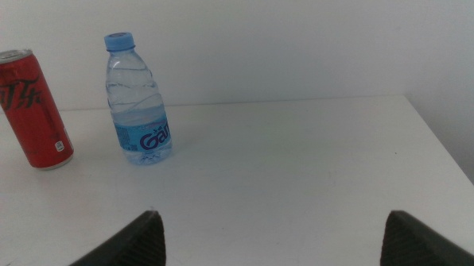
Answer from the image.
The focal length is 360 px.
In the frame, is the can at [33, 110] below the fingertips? no
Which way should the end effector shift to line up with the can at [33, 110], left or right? left
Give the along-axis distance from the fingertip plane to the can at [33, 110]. approximately 328 mm
